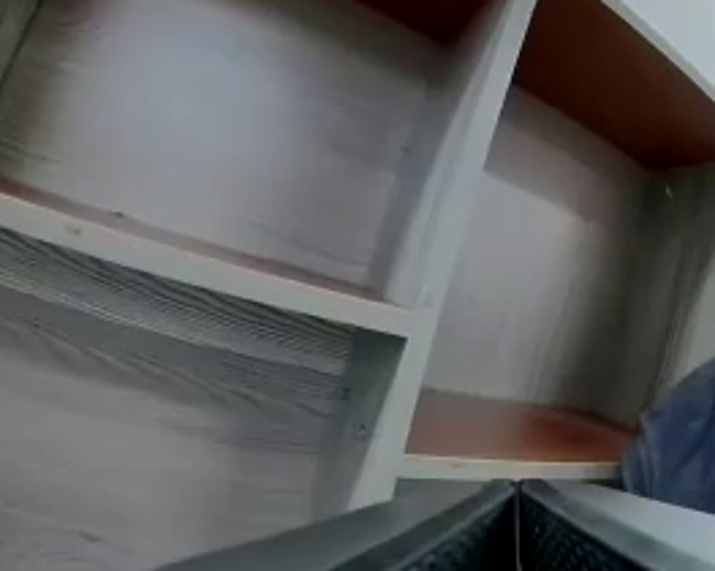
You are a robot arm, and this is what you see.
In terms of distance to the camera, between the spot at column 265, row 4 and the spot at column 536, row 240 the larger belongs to the spot at column 536, row 240.
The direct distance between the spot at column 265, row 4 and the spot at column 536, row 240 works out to 28.2cm.
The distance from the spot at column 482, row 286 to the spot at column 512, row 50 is 19.3cm.
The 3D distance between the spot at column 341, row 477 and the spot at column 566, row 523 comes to 17.9cm.
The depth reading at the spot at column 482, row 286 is 32.2cm.
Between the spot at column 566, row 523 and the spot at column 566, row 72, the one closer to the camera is the spot at column 566, row 523.
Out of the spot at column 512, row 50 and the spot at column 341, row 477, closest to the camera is the spot at column 512, row 50.
